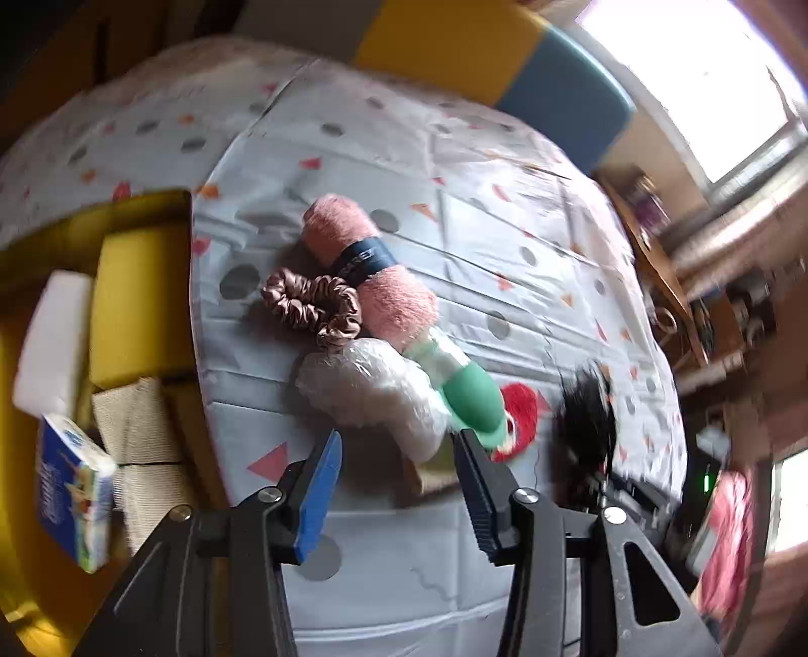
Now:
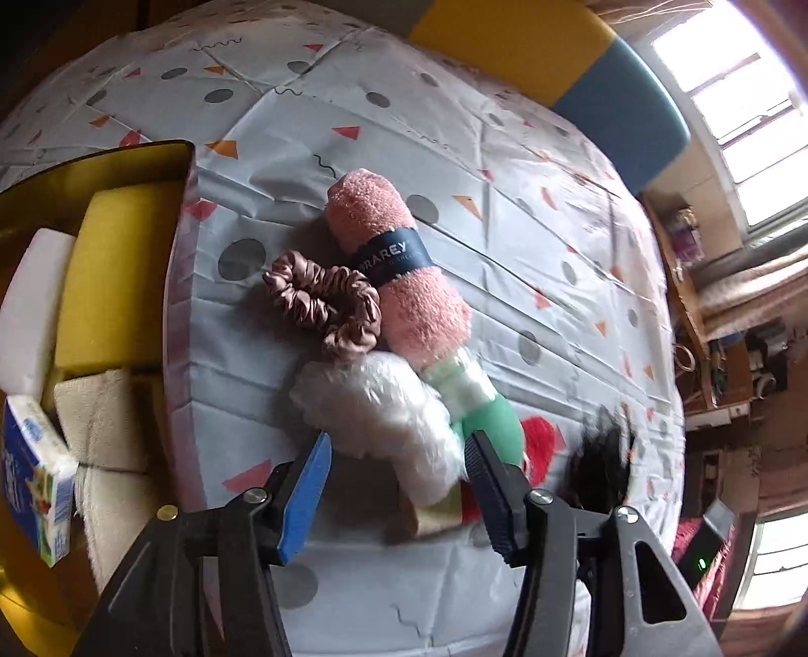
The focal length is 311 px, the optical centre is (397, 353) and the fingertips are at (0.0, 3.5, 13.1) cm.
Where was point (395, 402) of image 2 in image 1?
[382, 373]
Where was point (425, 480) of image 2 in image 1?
[418, 435]
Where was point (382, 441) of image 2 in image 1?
[376, 409]
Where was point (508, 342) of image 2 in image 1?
[478, 323]
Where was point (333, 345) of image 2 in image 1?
[326, 335]
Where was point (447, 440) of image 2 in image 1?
[430, 399]
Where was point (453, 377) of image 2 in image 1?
[429, 352]
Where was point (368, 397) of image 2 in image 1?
[359, 372]
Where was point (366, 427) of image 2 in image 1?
[361, 399]
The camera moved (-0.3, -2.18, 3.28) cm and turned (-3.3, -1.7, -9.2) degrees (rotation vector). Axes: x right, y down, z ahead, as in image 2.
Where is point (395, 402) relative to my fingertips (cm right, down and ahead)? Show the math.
Same point in image 1: (382, 373)
Lens distortion: small
With the camera's turn undone = (382, 373) rotated by (3.3, 1.7, 9.2) degrees = (390, 353)
Parallax in y = 353 - 402 = -49 px
Pixels from centre = 353 - 353 = 0 px
Depth = (focal length × move down - pixels from centre × move ahead) / parallax = (311 × (-2.18) - 0 × 3.28) / (-49) = (-677.98 - 0) / (-49) = -677.98 / (-49) = 13.8 cm
Right of the camera = (x - centre x) × depth / focal length = (395 - 397) × 13.8 / 311 = -0.1 cm
Down from the camera = (y - centre y) × depth / focal length = (402 - 353) × 13.8 / 311 = 2.2 cm
Offset = (right, down, depth) - fingertips = (-0.1, 2.2, 13.8) - (0.0, 3.5, 13.1) = (-0.1, -1.3, 0.7) cm
Between the fingers? maybe
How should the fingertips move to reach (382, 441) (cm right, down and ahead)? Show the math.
Same point in image 1: (376, 409)
Lens distortion: small
With the camera's turn undone = (376, 409) rotated by (3.3, 1.7, 9.2) degrees = (378, 387)
Parallax in y = 387 - 441 = -54 px
Pixels from centre = 387 - 353 = 34 px
Depth = (focal length × move down - pixels from centre × move ahead) / parallax = (311 × (-2.18) - 34 × 3.28) / (-54) = (-677.98 - 111.52) / (-54) = -789.5 / (-54) = 14.6 cm
Right of the camera ≈ -0.7 cm
Down from the camera ≈ 4.3 cm
Offset = (right, down, depth) - fingertips = (-0.7, 4.3, 14.6) - (0.0, 3.5, 13.1) = (-0.7, 0.8, 1.5) cm
Between the fingers? maybe
